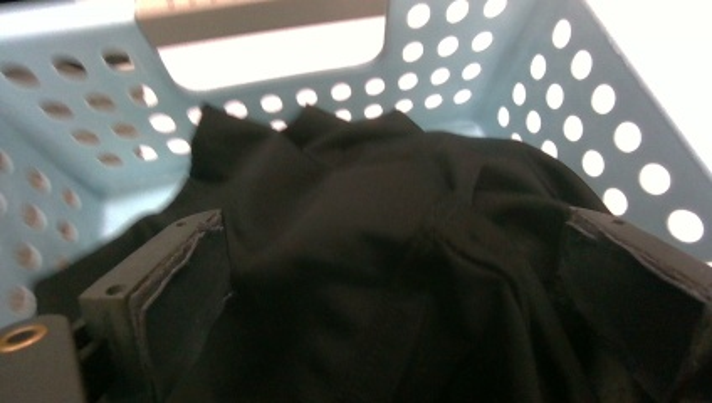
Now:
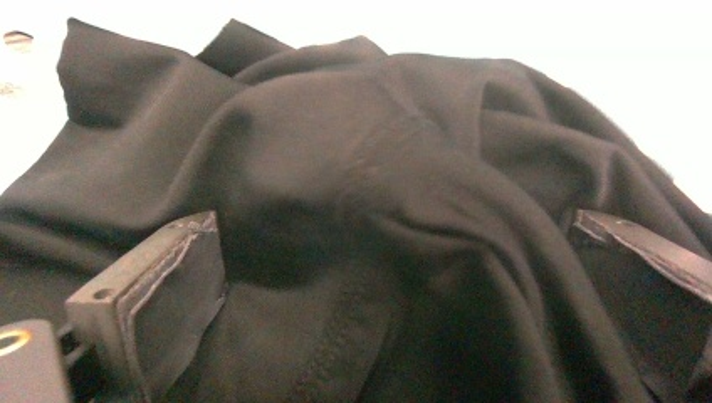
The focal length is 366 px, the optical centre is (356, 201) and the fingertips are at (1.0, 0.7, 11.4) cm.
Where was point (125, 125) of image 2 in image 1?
[228, 180]
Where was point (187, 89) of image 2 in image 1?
[273, 156]
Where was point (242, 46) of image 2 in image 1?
[314, 123]
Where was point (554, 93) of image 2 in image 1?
[548, 164]
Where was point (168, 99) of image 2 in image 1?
[260, 163]
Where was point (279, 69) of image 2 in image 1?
[338, 140]
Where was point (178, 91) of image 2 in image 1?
[267, 157]
